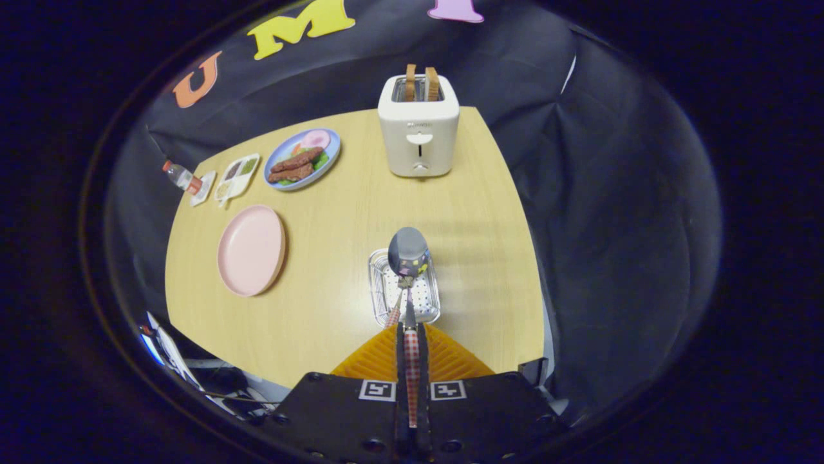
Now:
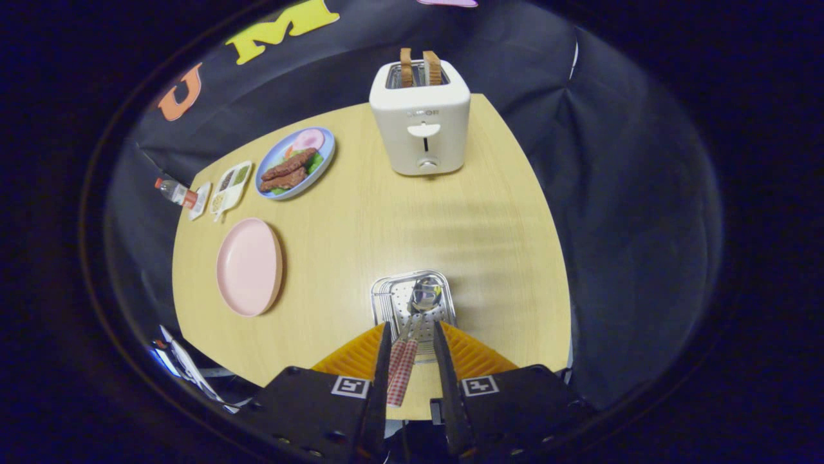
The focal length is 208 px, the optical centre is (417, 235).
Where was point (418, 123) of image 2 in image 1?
[415, 132]
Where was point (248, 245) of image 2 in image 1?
[252, 230]
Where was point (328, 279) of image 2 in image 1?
[326, 262]
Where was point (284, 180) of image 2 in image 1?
[292, 173]
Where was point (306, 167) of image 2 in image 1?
[313, 163]
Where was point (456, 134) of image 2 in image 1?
[446, 143]
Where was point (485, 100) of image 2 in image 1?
[476, 112]
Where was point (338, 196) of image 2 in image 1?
[340, 192]
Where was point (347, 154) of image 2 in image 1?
[351, 155]
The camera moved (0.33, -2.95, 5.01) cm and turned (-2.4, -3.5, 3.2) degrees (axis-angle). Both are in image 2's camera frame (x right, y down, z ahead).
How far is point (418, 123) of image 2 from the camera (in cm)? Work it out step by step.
Match in image 1: (415, 132)
Lens distortion: too large to triangulate
Depth by eye ≈ 21.1 cm
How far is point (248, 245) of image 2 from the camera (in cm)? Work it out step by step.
Match in image 1: (252, 230)
Lens distortion: too large to triangulate
Depth by eye ≈ 32.0 cm
